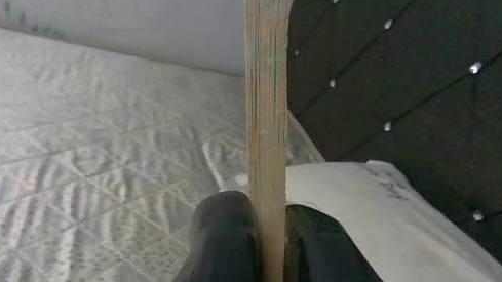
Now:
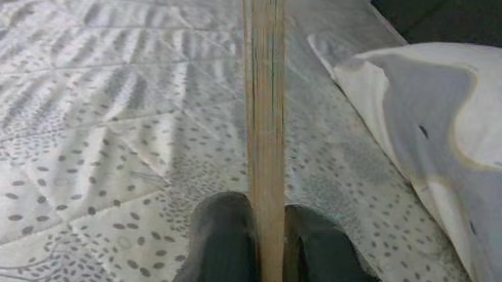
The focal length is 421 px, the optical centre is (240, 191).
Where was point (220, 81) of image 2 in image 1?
[107, 239]
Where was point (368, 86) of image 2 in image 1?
hidden
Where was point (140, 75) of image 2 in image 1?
[26, 259]
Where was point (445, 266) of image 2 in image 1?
out of view
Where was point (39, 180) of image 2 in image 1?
out of view
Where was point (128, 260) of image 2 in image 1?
out of view
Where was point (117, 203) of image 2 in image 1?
out of view
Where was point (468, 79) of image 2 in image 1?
hidden
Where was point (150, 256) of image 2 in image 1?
out of view
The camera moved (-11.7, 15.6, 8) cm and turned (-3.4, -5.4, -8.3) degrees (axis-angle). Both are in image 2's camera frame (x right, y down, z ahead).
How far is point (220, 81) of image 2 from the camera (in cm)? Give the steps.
In image 1: (107, 239)
Lens distortion: small
Corrected for the turn = (107, 239) rotated by (3.4, 5.4, 8.3) degrees = (146, 197)
Parallax in y = 197 - 81 = 116 px
Pixels from centre = 197 - 191 = 6 px
Depth = (focal length * move down - pixels from centre * move ahead) / parallax = (421 * 15.6 - 6 * 8) / 116 = (6567.6 - 48) / 116 = 6519.6 / 116 = 56.2 cm
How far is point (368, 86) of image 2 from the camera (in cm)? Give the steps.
In image 1: hidden, so can't triangulate
Estimated depth ~ 62.5 cm
